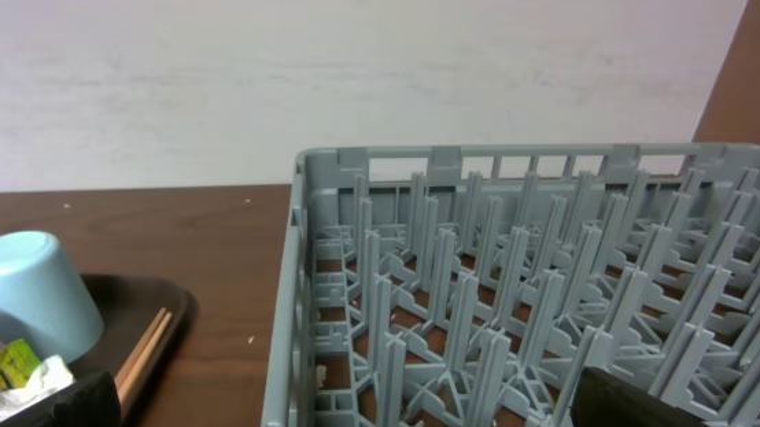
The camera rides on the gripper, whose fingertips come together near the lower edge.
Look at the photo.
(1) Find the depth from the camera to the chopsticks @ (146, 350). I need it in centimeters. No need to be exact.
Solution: 32 centimetres.
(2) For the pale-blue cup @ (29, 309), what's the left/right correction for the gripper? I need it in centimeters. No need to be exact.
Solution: 21 centimetres to the left.
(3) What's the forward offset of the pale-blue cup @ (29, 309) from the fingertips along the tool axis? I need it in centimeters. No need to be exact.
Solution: 18 centimetres.
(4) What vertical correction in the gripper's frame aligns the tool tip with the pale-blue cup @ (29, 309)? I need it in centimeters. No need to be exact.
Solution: 9 centimetres down.
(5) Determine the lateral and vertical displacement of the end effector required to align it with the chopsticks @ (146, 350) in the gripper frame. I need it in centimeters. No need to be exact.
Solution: 15 centimetres to the left; 13 centimetres down.
